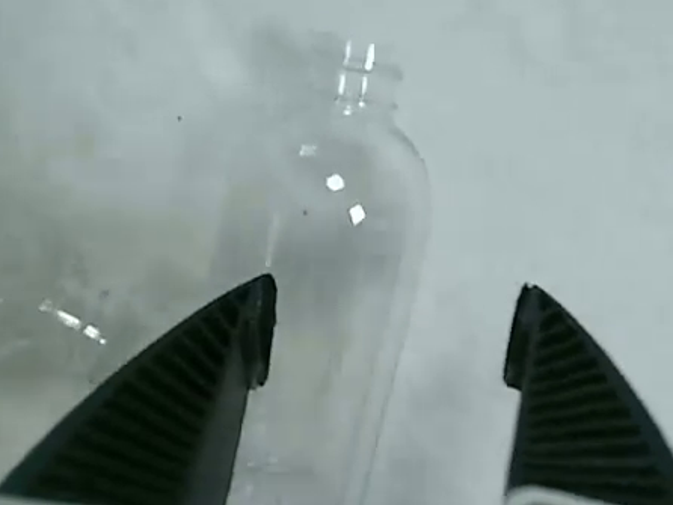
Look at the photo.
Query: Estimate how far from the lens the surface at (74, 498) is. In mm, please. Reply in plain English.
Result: Its depth is about 82 mm.
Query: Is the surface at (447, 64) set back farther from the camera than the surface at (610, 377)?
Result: Yep
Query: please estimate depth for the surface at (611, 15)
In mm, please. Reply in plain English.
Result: Maybe 153 mm.
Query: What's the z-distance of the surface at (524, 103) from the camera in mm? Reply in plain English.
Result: Maybe 158 mm.
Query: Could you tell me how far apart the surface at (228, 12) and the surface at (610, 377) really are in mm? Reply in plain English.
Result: 113 mm
